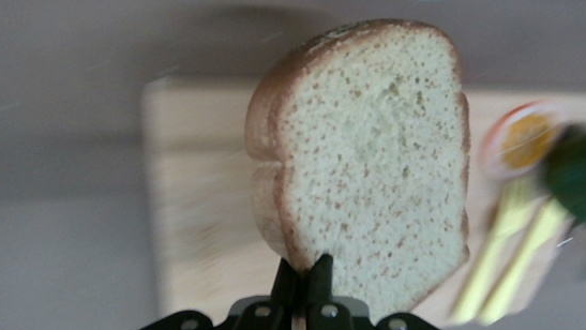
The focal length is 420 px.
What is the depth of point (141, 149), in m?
0.226
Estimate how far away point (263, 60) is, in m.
0.220
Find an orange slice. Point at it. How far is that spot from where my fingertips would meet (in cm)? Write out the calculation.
Where the fingertips would meet: at (308, 281), depth ≈ 16.4 cm
Orange slice: at (527, 133), depth ≈ 27.9 cm
Forward = object depth - fingertip depth = 27.9 - 16.4 = 11.5 cm
Right of the fingertips ≈ 14.0 cm
Down from the fingertips ≈ -5.8 cm
Total distance = sqrt(forward^2 + right^2 + down^2) = sqrt(11.5^2 + 14.0^2 + (-5.8)^2) = 19.0 cm
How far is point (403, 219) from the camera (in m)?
0.166
